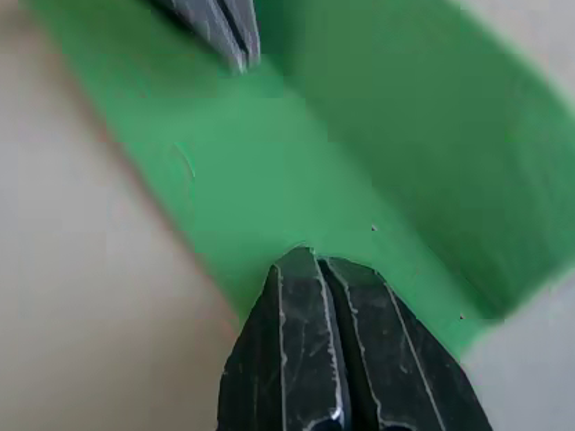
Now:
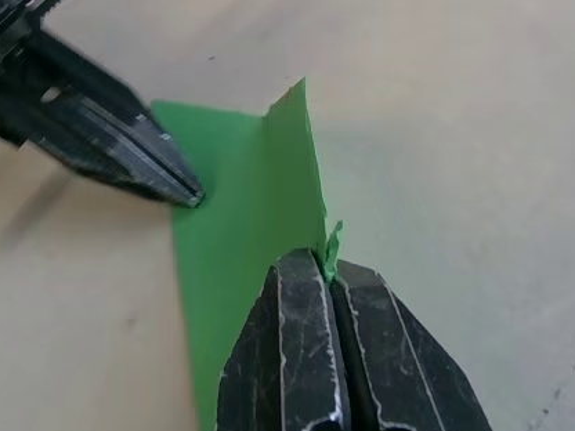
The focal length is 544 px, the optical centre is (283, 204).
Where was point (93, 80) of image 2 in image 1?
out of view
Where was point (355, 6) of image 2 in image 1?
out of view
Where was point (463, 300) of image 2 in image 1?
[574, 267]
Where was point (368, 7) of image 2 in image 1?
out of view
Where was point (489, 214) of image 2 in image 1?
out of view
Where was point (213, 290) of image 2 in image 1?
[257, 151]
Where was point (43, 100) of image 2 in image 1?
out of view
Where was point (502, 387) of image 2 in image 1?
out of view
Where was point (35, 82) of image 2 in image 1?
out of view
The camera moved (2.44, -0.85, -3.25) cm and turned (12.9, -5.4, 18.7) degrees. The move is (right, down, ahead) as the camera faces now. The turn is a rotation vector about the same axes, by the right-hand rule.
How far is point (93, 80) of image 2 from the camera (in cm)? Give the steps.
Same point in image 1: out of view, so can't triangulate
Estimated depth: about 15.7 cm
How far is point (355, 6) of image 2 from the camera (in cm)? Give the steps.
Same point in image 1: out of view, so can't triangulate
Estimated depth: about 18.2 cm
